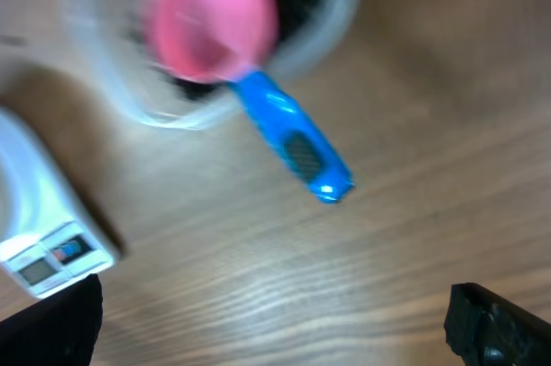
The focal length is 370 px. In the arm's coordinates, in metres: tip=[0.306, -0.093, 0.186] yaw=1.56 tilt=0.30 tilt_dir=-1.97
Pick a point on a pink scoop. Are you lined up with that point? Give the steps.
Pink scoop: pixel (212, 8)
Spot straight below the gripper: (334, 178)
Gap right in the image: about -0.080 m
Gap up in the image: about 0.083 m
Image right, in the arm's axes = (cos(yaw), sin(yaw)) = (cos(1.56), sin(1.56)) = (0.011, 1.000)
Image up, in the arm's axes = (-sin(yaw), cos(yaw)) = (-1.000, 0.011)
Move = gap right * image right + gap up * image up = -0.080 * (0.011, 1.000) + 0.083 * (-1.000, 0.011) = (-0.084, -0.079) m
New position = tip + move = (0.306, -0.093) + (-0.084, -0.079) = (0.222, -0.172) m
Distance to move = sqrt((-0.084)^2 + (-0.079)^2) = 0.115 m
Lined up (within 0.02 m)? 0.115 >= 0.02, so no
